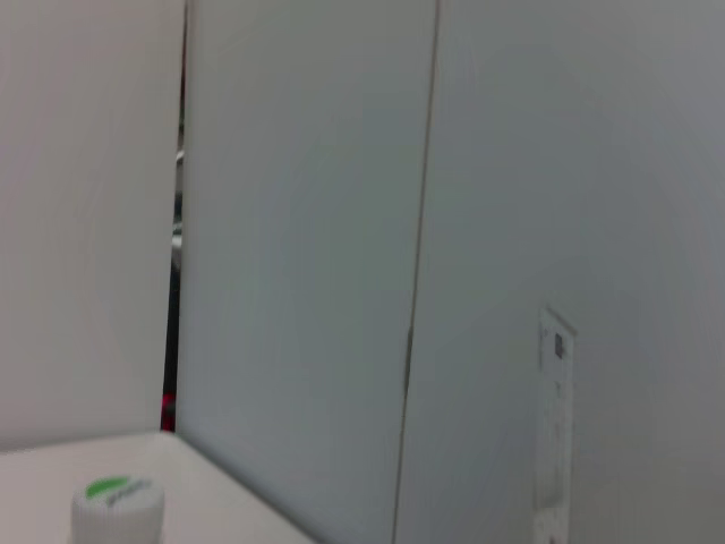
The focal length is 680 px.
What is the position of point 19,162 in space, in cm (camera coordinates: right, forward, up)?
(-34.8, 68.8, 11.0)

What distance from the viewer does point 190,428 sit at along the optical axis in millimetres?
806

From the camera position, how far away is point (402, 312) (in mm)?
505

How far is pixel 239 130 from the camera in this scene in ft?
2.26

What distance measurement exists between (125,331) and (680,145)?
0.63 meters

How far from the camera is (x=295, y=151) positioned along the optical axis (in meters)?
0.61

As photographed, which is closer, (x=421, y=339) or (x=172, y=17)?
(x=421, y=339)

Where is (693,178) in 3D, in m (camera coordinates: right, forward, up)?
(0.156, 0.335, 0.046)

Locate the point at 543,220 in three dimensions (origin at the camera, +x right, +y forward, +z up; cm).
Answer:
(10.2, 40.5, 3.1)

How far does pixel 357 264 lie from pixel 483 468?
186 millimetres

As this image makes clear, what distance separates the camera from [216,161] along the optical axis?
731 millimetres

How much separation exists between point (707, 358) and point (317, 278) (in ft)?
1.09

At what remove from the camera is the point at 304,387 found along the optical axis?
2.012 feet

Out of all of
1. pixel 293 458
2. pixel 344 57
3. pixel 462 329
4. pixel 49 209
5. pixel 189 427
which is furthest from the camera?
pixel 189 427

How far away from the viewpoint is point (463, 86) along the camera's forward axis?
0.45 metres

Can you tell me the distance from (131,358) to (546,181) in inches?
22.11

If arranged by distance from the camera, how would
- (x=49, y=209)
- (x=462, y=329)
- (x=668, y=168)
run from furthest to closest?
(x=49, y=209), (x=462, y=329), (x=668, y=168)

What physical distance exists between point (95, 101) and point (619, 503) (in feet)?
2.04

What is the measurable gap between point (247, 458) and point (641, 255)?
1.565 ft

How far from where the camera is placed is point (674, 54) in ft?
1.12

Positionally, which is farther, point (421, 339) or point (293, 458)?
point (293, 458)

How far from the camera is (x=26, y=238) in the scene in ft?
2.31
